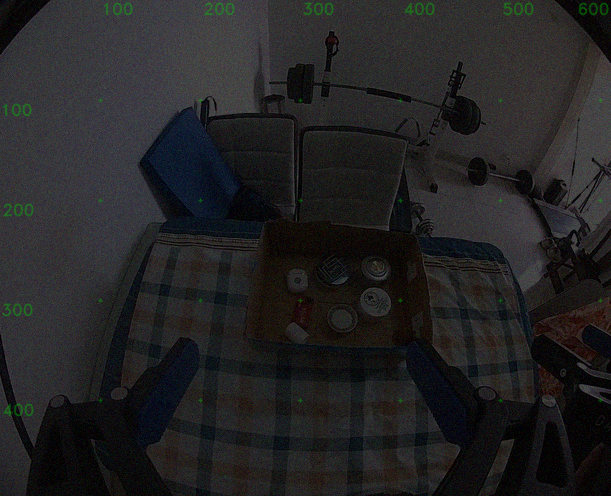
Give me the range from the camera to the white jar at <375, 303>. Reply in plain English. The depth is 511 mm.
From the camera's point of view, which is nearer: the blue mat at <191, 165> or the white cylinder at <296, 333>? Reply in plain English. That's the white cylinder.
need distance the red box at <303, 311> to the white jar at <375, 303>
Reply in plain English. I'd say 152 mm.
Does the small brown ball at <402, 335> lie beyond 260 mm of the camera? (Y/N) Y
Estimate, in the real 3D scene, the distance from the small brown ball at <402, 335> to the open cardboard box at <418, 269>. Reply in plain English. Estimated: 147 mm.
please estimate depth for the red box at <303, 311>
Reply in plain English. The red box at <303, 311> sits about 524 mm away.
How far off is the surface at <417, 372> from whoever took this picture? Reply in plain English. Somewhere near 98 mm.
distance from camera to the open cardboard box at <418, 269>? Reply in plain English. 512 mm from the camera.
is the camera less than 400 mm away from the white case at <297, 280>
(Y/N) N
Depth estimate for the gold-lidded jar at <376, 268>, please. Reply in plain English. That's 540 mm.
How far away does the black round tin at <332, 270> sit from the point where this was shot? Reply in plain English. Estimated at 566 mm.
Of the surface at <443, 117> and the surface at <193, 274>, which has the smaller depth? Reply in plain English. The surface at <193, 274> sits closer.
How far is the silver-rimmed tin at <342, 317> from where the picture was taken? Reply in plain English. It's roughly 512 mm from the lens.
